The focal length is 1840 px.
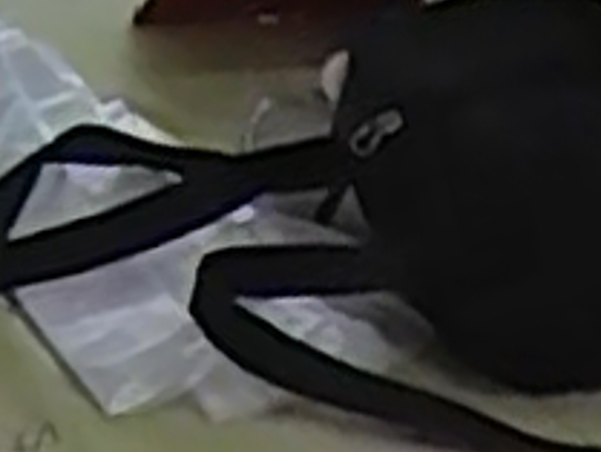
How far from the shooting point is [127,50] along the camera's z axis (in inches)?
45.59

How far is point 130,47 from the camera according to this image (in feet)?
3.80

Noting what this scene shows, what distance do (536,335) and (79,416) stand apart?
207 millimetres

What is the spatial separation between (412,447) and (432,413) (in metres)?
0.02

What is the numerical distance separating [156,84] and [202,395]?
34.7 centimetres

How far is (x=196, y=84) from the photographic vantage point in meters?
1.09

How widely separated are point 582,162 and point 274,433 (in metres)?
0.19

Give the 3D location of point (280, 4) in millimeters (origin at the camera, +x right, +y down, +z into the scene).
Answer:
(-13, -140, 1158)

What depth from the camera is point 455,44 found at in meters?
0.85

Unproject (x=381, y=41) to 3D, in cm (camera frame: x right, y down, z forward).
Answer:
(3.8, -8.7, 87.2)

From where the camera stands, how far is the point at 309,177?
2.813 ft

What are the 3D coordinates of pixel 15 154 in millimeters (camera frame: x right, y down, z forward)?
(-142, -36, 918)

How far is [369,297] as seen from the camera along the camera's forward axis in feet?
2.67

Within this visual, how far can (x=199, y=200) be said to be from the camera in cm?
81.3

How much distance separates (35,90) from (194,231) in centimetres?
19.8

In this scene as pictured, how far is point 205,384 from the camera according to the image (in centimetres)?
77.5

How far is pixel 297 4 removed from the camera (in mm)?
1156

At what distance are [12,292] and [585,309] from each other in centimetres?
25.3
